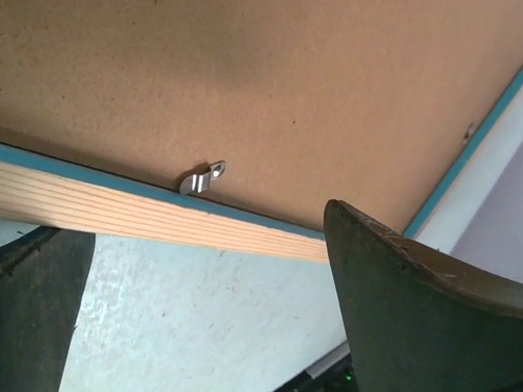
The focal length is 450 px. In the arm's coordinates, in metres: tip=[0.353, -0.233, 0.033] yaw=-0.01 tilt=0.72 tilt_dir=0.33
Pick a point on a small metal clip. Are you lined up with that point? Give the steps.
Small metal clip: pixel (197, 180)
Where the gripper would land if it went straight down: (179, 189)
Error right in the picture ≈ 0.009 m
Error up in the picture ≈ -0.002 m
Picture right, in the arm's axes = (cos(yaw), sin(yaw)) = (cos(-0.01), sin(-0.01)) = (1.000, -0.010)
Picture up, in the arm's axes = (-sin(yaw), cos(yaw)) = (0.010, 1.000)
Move = error right · picture right + error up · picture up = 0.009 · (1.000, -0.010) + (-0.002) · (0.010, 1.000) = (0.009, -0.002) m
New position = tip + move = (0.353, -0.233) + (0.009, -0.002) = (0.362, -0.235) m
Length of the move = √(0.009² + (-0.002)²) = 0.009 m
Lined up (within 0.02 m)? 0.009 < 0.02, so yes
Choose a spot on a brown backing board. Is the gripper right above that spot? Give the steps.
Brown backing board: pixel (288, 40)
Where the gripper would land if it went straight down: (179, 189)
Error right in the picture ≈ 0.053 m
Error up in the picture ≈ 0.041 m
Picture right, in the arm's axes = (cos(yaw), sin(yaw)) = (cos(-0.01), sin(-0.01)) = (1.000, -0.010)
Picture up, in the arm's axes = (-sin(yaw), cos(yaw)) = (0.010, 1.000)
Move = error right · picture right + error up · picture up = 0.053 · (1.000, -0.010) + 0.041 · (0.010, 1.000) = (0.053, 0.040) m
New position = tip + move = (0.353, -0.233) + (0.053, 0.040) = (0.406, -0.193) m
Length of the move = √(0.053² + 0.040²) = 0.066 m
Lined up (within 0.02 m)? 0.066 ≥ 0.02, so no
